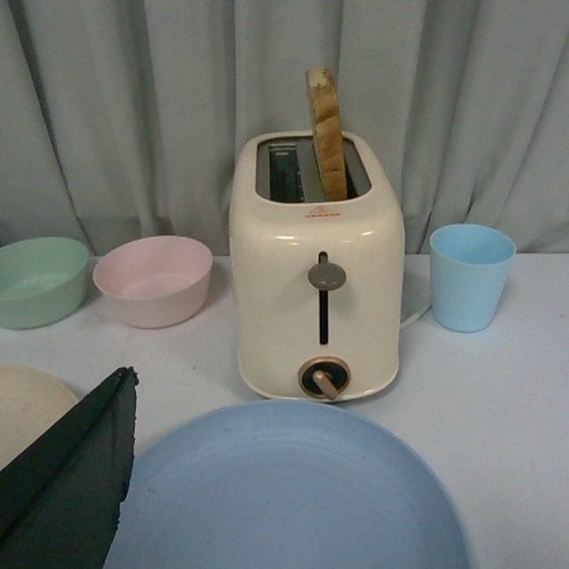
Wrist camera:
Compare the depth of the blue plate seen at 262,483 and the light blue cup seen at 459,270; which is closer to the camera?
the blue plate
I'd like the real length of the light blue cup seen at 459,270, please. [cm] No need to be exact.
about 10 centimetres
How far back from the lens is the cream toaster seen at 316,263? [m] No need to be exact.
about 0.36 metres
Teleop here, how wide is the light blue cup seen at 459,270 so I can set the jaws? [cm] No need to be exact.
about 6 centimetres
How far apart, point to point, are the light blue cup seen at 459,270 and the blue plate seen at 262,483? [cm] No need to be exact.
about 24 centimetres
